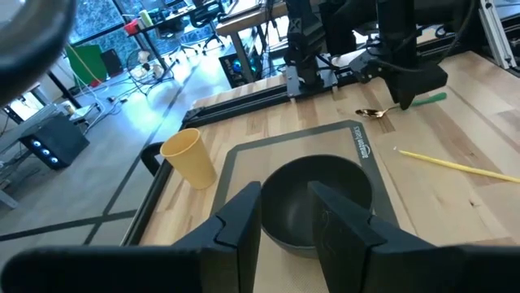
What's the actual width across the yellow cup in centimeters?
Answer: 6.9 cm
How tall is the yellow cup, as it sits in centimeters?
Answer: 10.3 cm
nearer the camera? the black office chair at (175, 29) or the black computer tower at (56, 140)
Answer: The black computer tower
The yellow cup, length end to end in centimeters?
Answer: 12.1 cm
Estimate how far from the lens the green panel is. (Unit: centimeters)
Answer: 448.7 cm
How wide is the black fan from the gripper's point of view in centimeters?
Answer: 40.3 cm
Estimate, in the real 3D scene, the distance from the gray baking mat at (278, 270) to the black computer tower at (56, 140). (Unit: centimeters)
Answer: 342.6 cm
